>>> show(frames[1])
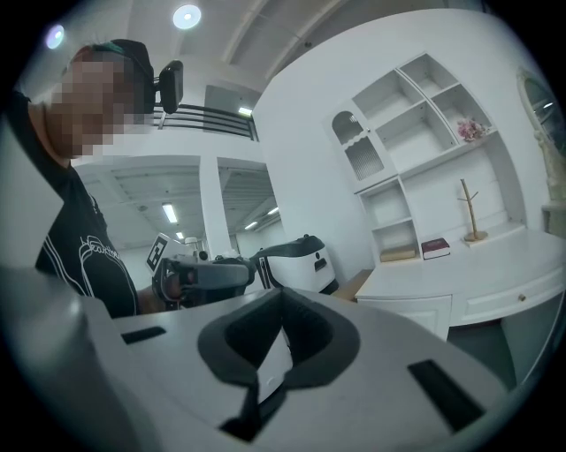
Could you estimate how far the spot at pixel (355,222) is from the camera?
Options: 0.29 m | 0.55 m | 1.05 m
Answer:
1.05 m
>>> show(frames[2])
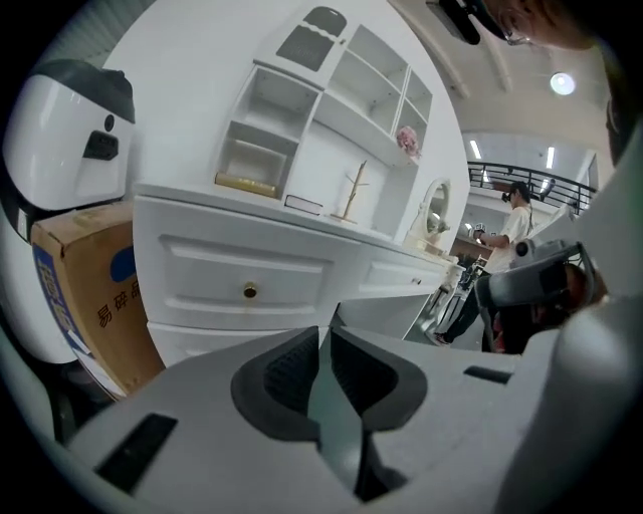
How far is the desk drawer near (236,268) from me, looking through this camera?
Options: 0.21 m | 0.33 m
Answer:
0.21 m
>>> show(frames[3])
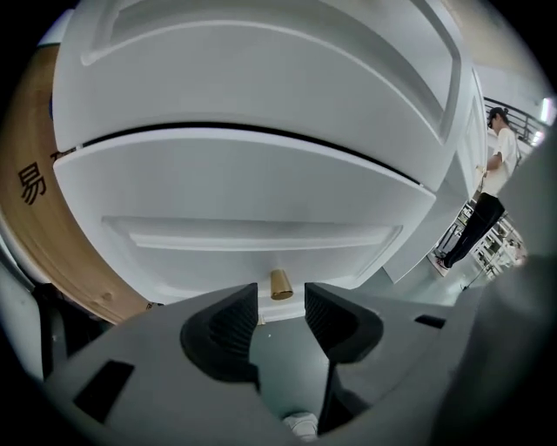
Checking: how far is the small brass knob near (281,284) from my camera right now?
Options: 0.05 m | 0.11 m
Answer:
0.11 m
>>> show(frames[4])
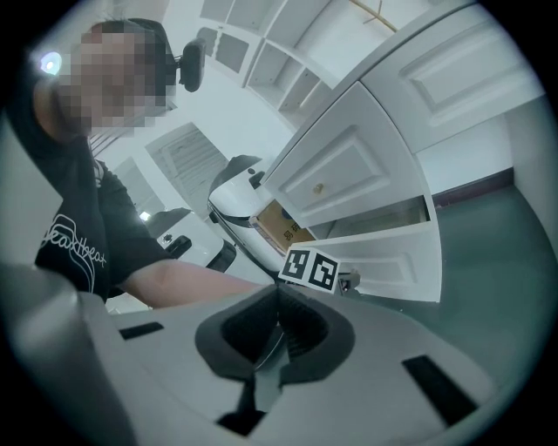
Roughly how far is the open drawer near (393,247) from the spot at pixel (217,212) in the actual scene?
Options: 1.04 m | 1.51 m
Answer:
1.04 m
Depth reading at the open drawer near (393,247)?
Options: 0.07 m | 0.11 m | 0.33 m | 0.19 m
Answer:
0.19 m
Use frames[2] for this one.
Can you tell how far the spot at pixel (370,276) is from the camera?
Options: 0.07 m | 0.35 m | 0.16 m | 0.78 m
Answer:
0.35 m
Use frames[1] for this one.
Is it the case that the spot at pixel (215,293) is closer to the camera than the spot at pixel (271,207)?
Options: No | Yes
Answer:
Yes
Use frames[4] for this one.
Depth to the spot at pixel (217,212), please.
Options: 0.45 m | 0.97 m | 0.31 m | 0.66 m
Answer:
0.97 m
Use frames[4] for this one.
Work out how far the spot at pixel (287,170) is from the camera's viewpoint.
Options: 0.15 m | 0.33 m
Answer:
0.33 m
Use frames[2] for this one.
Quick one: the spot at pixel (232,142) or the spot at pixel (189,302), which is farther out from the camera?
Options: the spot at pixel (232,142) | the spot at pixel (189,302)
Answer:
the spot at pixel (232,142)
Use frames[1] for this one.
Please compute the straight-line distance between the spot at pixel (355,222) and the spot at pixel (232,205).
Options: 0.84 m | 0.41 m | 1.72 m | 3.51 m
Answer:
3.51 m
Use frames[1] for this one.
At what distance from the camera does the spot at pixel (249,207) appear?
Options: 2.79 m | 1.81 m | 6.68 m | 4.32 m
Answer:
4.32 m
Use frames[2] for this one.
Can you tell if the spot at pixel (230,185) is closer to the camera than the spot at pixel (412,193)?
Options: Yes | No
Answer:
Yes
